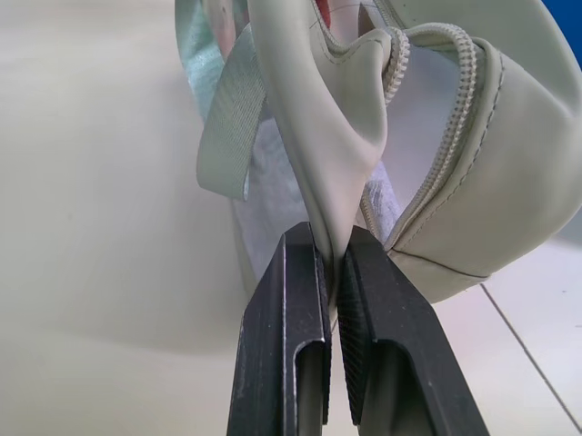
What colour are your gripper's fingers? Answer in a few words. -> Black or dark grey
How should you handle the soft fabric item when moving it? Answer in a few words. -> Grip firmly, lift slowly, avoid snagging
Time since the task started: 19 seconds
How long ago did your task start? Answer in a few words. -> 19 seconds ago
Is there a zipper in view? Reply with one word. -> Yes
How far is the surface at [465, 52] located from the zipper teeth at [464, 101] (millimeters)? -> 12 mm.
